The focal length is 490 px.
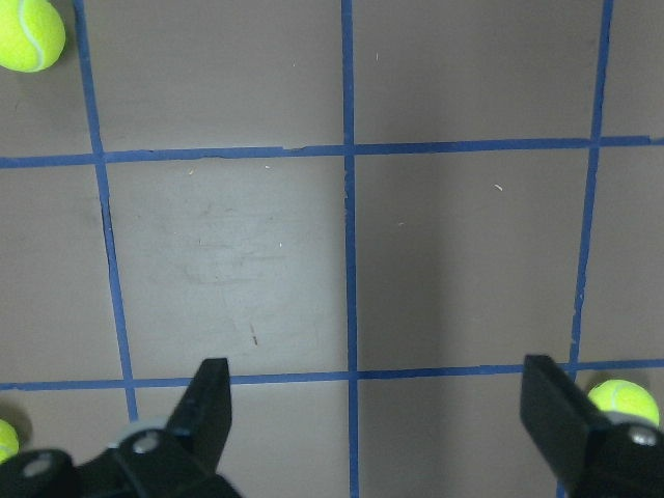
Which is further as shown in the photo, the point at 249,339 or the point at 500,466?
the point at 500,466

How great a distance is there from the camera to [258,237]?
0.49 metres

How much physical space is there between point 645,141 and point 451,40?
22.0 cm

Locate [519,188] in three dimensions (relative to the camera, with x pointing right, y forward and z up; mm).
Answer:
(180, 490, 59)

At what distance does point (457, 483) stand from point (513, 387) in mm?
137

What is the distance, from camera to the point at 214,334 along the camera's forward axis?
519mm

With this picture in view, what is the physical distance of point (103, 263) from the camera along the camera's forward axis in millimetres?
497

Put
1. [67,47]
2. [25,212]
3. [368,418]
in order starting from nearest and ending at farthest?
1. [67,47]
2. [25,212]
3. [368,418]

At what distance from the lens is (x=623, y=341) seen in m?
0.53

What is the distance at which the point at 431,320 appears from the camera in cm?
52.2

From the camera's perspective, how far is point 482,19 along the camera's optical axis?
45.0 cm

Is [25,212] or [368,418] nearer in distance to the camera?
[25,212]

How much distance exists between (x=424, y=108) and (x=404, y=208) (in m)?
0.10

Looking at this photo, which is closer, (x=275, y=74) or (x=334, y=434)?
(x=275, y=74)

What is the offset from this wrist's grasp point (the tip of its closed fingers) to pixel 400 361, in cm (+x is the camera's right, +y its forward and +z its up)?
(5.5, 37.3, -8.7)

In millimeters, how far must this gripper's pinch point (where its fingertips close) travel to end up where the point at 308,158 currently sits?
345

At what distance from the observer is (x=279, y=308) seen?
51.4cm

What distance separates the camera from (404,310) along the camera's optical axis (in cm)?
51.8

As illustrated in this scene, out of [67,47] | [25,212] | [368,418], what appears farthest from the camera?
[368,418]

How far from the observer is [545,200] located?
49.4 cm

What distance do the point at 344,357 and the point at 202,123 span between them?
0.28 metres

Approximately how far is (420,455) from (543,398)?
0.48m

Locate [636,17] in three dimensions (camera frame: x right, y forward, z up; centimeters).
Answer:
(27.8, 45.3, 21.6)

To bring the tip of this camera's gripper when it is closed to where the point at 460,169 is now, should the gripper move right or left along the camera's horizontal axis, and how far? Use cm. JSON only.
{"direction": "right", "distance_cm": 10.8}

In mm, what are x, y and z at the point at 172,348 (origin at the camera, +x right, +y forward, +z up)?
(-180, 521, -109)

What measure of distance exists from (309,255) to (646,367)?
1.303 feet

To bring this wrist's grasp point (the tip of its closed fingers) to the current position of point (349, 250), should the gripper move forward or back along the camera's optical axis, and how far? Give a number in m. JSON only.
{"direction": "forward", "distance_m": 0.342}
